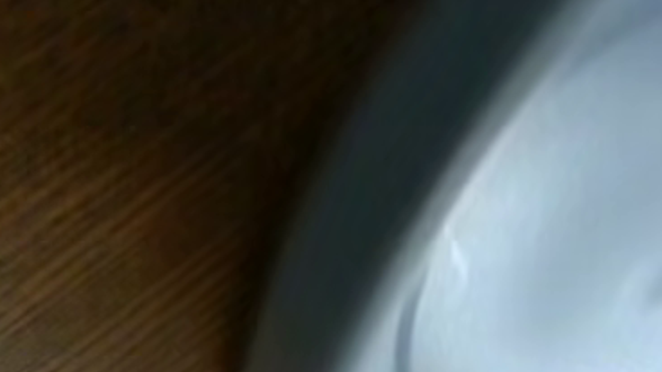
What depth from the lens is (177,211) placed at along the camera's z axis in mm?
81

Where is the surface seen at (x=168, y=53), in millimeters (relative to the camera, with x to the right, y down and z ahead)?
(-21, -17, 74)

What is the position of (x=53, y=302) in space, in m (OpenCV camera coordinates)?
(-0.039, 0.017, 0.078)

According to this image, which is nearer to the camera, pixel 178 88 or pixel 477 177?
pixel 178 88

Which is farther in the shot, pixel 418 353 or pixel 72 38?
pixel 418 353

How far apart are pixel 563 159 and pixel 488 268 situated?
0.073ft

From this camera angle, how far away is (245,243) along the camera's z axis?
8.8 centimetres

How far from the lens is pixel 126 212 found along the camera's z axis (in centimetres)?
7.8

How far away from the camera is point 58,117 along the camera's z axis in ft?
0.231

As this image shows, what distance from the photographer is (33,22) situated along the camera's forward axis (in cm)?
6.6

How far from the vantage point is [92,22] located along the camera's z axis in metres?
0.069

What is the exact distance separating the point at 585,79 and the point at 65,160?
0.081m

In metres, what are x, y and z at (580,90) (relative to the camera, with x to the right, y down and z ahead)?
(0.040, -0.015, 0.101)

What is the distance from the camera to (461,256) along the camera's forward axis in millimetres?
103

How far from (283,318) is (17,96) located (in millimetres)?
53

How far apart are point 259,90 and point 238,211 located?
0.018 metres

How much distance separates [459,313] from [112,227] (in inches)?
2.48

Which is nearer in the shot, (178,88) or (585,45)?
(178,88)

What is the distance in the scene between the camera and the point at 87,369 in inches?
3.27

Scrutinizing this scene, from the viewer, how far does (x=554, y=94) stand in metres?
0.100

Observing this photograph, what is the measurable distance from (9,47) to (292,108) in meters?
0.038
